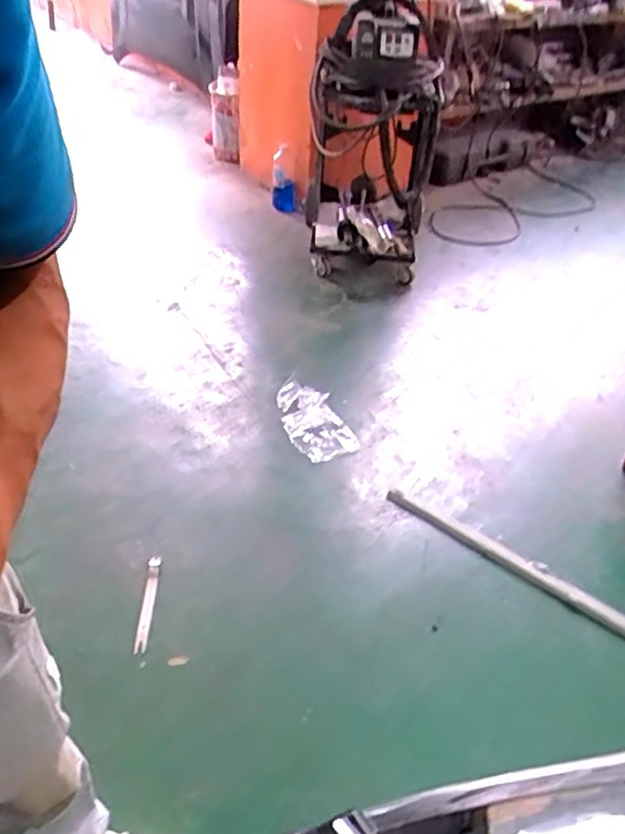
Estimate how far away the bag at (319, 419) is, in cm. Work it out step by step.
Endpoints: (288, 378), (340, 457)
Real span ≈ 27.1 cm
Span in pixels = √((340 - 288)² + (457 - 378)²) = 95 px
Focal length ≈ 650 px
Depth = focal length · real span / span in pixels = 650 · 27.1 / 95 = 185.4 cm
